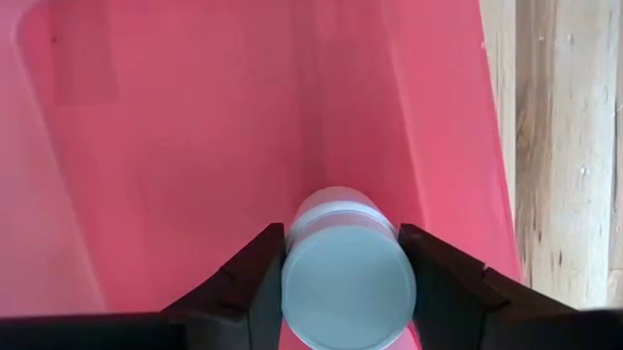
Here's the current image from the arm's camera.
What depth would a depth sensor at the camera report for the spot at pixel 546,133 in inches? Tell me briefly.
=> I'd estimate 6.2 in.
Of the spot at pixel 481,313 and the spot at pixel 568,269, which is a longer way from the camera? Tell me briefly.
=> The spot at pixel 568,269 is farther.
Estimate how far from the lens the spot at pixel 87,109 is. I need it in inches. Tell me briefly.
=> I'd say 6.4 in.
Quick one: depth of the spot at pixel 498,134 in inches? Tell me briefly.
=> Close to 6.3 in.
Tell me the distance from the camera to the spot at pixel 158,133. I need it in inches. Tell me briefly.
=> I'd say 6.5 in.
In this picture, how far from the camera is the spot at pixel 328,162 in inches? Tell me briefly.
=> Around 6.4 in.
